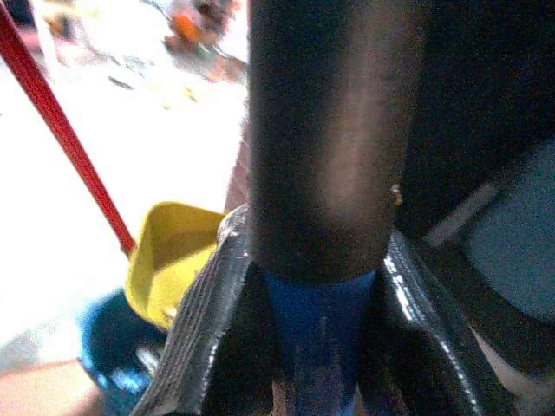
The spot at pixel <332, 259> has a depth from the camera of 56 millimetres.
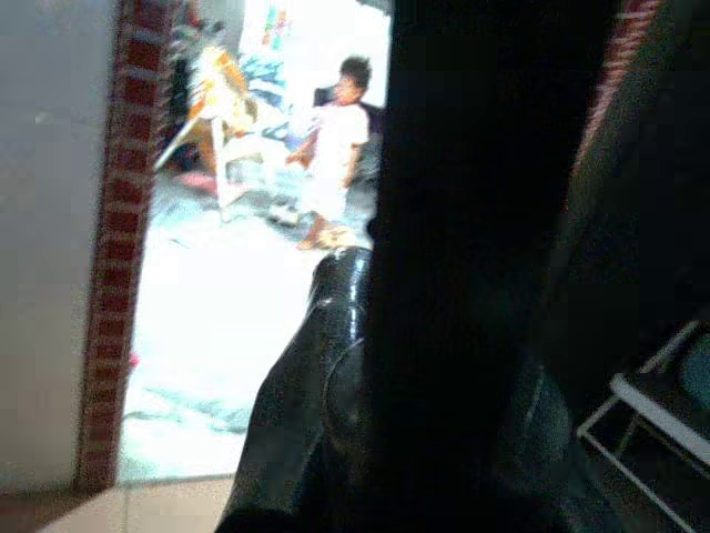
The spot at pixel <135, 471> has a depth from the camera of 989 millimetres.
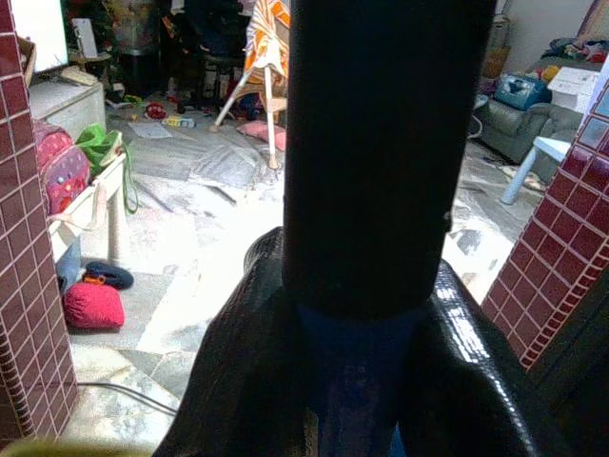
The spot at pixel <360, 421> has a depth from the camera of 68 millimetres.
